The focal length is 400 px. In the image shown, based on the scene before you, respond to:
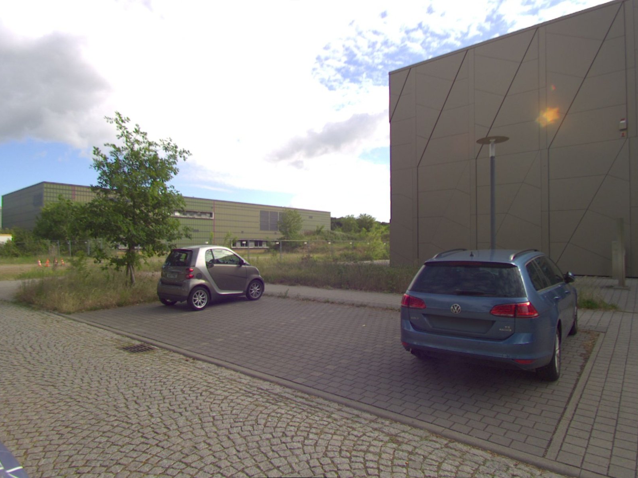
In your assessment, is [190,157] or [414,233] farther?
[414,233]

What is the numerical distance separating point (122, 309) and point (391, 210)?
13.9 m

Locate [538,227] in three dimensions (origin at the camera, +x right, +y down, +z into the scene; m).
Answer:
(8.76, -0.46, 16.43)

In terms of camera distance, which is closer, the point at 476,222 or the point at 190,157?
the point at 190,157

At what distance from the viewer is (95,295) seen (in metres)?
10.4

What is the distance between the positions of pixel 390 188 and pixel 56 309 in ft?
51.0

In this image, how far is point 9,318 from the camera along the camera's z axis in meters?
8.72

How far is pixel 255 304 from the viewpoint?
1065cm

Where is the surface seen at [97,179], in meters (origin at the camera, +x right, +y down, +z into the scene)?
(-6.86, -1.80, 11.95)

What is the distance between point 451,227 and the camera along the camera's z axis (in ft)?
61.0

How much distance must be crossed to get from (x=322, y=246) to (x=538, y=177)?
5720cm

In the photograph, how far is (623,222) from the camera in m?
12.0

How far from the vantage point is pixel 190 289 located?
932 centimetres

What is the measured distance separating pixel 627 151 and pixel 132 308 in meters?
17.1

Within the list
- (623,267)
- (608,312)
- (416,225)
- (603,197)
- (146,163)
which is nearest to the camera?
(608,312)

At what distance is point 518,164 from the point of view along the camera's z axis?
667 inches

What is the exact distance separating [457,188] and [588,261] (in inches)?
225

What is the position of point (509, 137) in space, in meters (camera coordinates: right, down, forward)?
(5.03, -2.61, 10.82)

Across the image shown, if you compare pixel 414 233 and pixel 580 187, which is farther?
pixel 414 233

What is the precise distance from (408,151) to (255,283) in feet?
40.0

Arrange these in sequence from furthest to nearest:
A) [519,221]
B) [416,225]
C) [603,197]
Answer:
[416,225] > [519,221] > [603,197]

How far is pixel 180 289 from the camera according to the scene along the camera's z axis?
943 cm

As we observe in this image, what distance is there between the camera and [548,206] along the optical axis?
53.3ft
